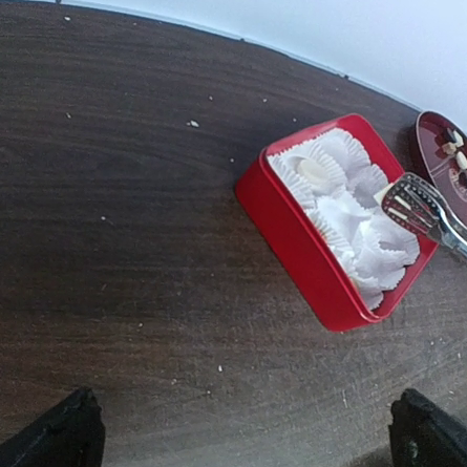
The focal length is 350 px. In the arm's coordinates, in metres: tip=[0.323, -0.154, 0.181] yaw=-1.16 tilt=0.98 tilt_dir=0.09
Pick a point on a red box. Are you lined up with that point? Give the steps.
Red box: pixel (280, 219)
Spot straight below the gripper: (146, 402)
Offset right in the picture ≈ 0.093 m
Offset up in the picture ≈ 0.155 m
Picture right, in the arm's axes = (cos(yaw), sin(yaw)) = (cos(-1.16), sin(-1.16)) = (0.399, -0.917)
Picture up, in the arm's axes = (-sin(yaw), cos(yaw)) = (0.917, 0.399)
Move = offset right · picture right + offset up · picture up = 0.093 · (0.399, -0.917) + 0.155 · (0.917, 0.399) = (0.179, -0.023) m
Target = tip + move = (0.323, -0.154) + (0.179, -0.023) = (0.502, -0.177) m
Length of the move = √(0.179² + (-0.023)²) = 0.180 m
Lined up (within 0.02 m)? 0.180 ≥ 0.02, so no
